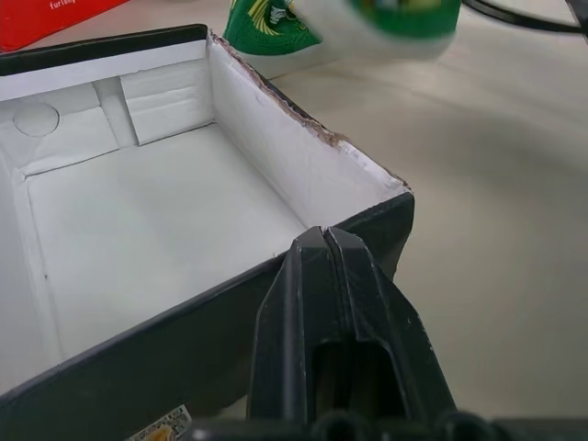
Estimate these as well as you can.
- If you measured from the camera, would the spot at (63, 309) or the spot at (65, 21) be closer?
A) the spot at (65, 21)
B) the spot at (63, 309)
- B)
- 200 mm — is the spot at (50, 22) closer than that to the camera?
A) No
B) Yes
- A)
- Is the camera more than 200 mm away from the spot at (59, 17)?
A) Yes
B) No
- A)
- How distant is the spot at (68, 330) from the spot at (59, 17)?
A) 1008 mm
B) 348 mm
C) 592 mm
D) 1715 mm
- B)
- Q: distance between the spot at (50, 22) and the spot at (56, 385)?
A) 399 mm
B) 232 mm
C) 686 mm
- A)
